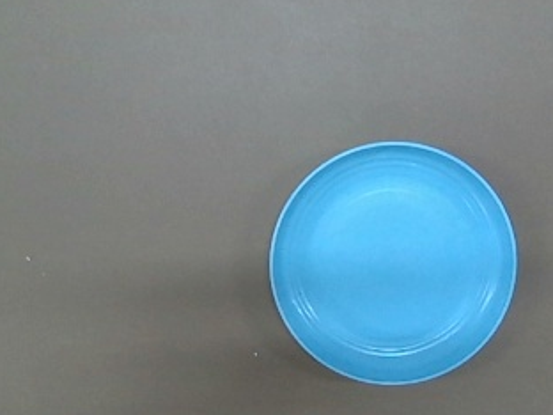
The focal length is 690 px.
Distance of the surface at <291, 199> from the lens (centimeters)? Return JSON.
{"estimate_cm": 54.0}

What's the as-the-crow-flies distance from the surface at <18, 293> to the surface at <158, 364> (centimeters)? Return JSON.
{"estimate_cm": 13.1}

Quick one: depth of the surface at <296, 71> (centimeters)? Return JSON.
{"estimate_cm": 55.4}

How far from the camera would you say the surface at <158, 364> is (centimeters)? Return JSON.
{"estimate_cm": 59.2}

